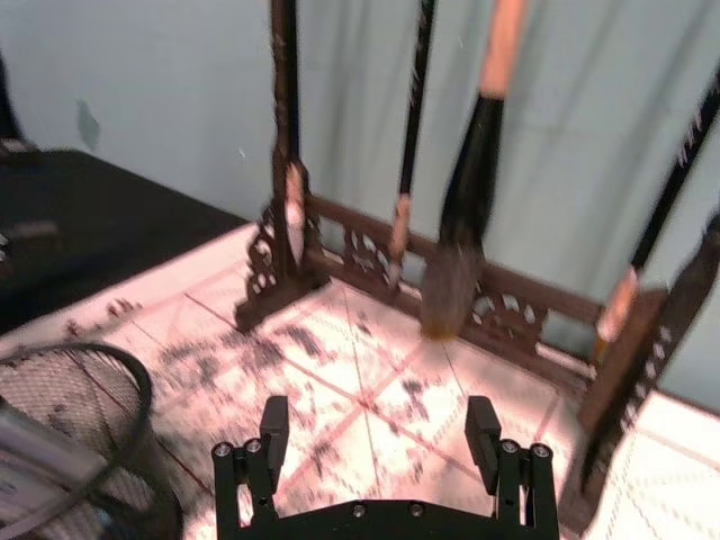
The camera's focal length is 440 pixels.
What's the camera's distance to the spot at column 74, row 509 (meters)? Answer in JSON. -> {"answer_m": 0.142}
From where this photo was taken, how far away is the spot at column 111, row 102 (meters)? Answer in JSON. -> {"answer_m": 0.605}
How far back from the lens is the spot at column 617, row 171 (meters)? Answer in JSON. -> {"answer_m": 0.293}
